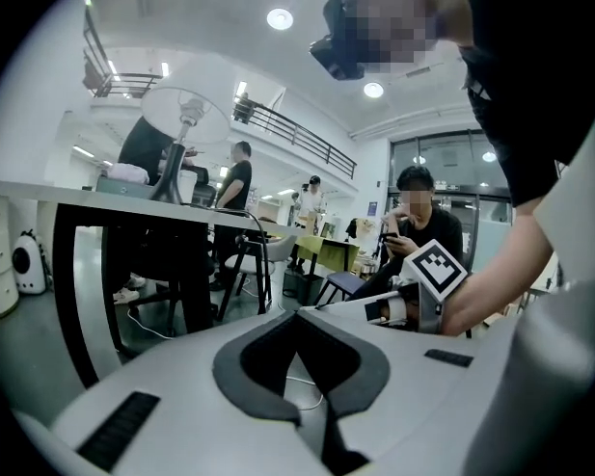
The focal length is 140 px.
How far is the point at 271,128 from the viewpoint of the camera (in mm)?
3197

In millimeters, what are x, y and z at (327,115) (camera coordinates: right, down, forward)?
(980, -3994, 3905)

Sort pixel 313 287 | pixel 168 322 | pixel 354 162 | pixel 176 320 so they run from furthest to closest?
pixel 354 162, pixel 313 287, pixel 176 320, pixel 168 322

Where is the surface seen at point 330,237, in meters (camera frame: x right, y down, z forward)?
(0.401, -0.007, 1.761)

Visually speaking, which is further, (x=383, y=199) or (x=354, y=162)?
(x=354, y=162)

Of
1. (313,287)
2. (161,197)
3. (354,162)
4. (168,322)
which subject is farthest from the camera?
(354,162)

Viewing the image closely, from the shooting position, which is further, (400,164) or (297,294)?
(400,164)

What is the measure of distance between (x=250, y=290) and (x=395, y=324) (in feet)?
5.130

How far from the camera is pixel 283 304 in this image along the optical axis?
4.429ft

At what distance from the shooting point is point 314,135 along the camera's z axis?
12.099 ft

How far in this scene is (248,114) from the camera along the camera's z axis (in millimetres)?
2709

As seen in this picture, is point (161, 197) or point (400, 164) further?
point (400, 164)

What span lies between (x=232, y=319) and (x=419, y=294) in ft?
3.823

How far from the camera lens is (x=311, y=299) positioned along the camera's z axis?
1410 millimetres

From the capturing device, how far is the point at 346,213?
4.964 metres

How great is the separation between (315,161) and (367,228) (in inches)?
94.40

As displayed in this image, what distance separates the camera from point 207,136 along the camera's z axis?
11.96 inches

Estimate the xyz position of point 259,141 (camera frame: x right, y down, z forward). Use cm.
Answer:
(-81.1, -213.0, 281.7)

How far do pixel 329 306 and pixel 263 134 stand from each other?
3591mm

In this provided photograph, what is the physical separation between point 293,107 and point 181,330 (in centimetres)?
505.7

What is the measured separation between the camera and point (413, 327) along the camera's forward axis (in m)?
0.129

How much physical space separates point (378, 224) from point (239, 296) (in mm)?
4070

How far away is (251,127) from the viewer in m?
2.599
